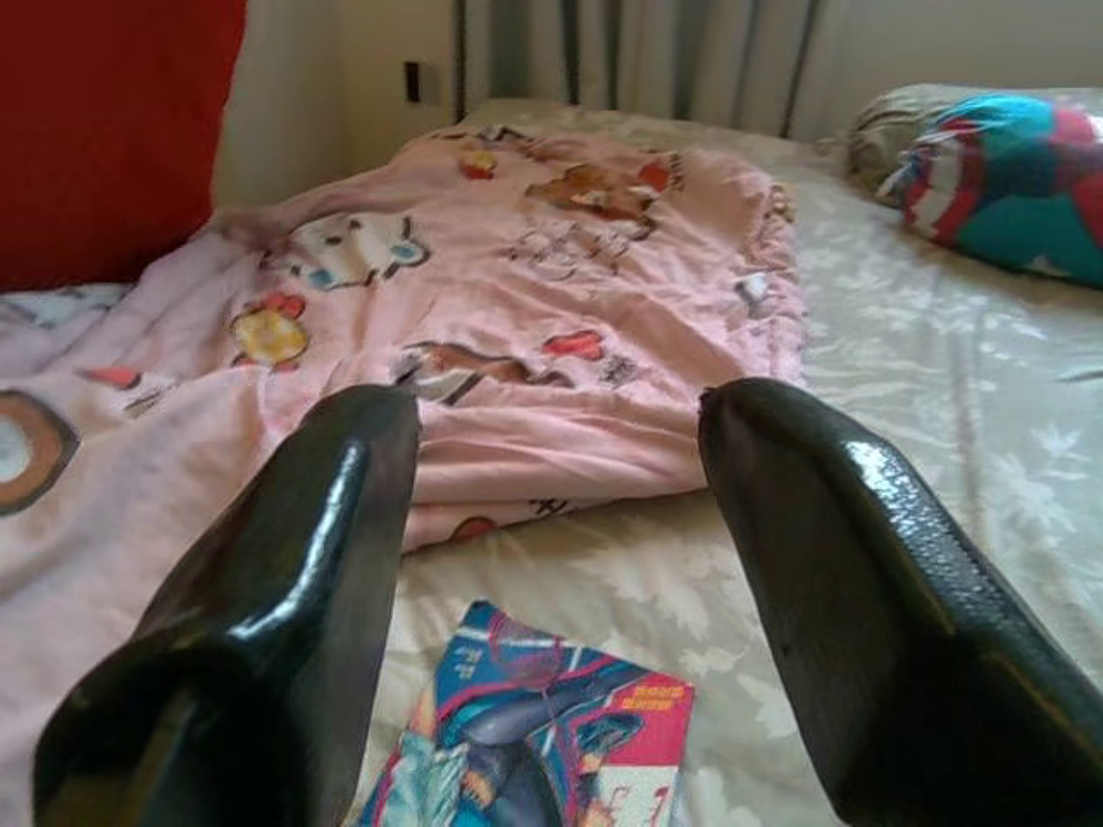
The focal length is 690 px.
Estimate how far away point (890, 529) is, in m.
0.062
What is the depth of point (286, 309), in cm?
66.6
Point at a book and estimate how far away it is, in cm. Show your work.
Location: (536, 733)
Endpoints: (416, 713), (690, 713)
Span in pixels = 690 - 416 = 274 px
Physical span ~ 15.4 cm
Distance from the camera = focal length * physical span / span in pixels = 690 * 15.4 / 274 = 38.8 cm
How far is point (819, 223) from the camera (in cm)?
100.1
